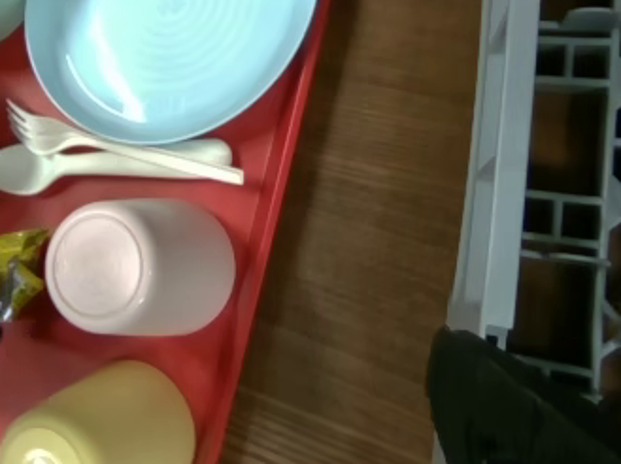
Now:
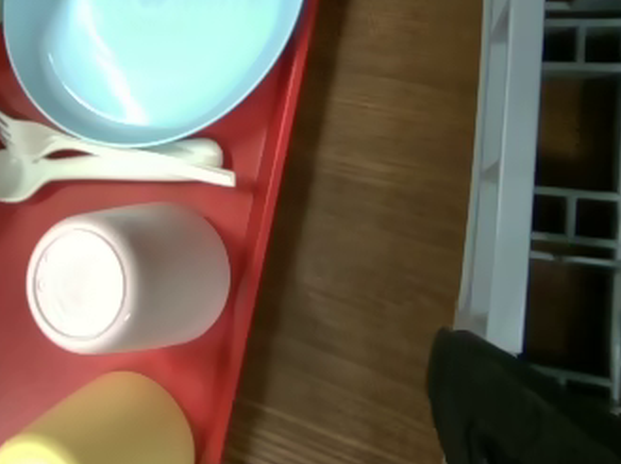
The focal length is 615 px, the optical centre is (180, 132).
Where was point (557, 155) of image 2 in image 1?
[546, 162]
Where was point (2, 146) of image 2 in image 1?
[18, 140]
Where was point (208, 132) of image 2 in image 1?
[218, 133]
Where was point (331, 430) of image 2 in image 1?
[327, 419]
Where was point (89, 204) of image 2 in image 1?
[102, 198]
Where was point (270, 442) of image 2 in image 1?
[269, 430]
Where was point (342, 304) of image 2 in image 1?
[341, 299]
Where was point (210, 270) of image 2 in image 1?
[216, 263]
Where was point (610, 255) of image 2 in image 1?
[593, 254]
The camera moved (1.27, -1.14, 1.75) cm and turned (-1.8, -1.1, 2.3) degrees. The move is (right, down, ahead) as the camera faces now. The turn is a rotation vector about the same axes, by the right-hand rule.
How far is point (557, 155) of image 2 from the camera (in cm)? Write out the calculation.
In image 1: (546, 162)
Lens distortion: small
Corrected for the turn = (546, 162) rotated by (1.8, 1.1, -2.3) degrees = (562, 128)
Disparity in y = 128 - 155 = -27 px
Pixels from centre = 128 - 132 = -4 px
Depth = (focal length × move down - pixels from centre × move ahead) / disparity = (615 × (-1.14) - (-4) × 1.75) / (-27) = (-701.1 - (-7)) / (-27) = -694.1 / (-27) = 25.7 cm
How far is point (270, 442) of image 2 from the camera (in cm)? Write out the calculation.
In image 1: (269, 430)
Lens distortion: small
Corrected for the turn = (269, 430) rotated by (1.8, 1.1, -2.3) degrees = (291, 403)
Disparity in y = 403 - 442 = -39 px
Pixels from centre = 403 - 132 = 271 px
Depth = (focal length × move down - pixels from centre × move ahead) / disparity = (615 × (-1.14) - 271 × 1.75) / (-39) = (-701.1 - 474.25) / (-39) = -1175.35 / (-39) = 30.1 cm
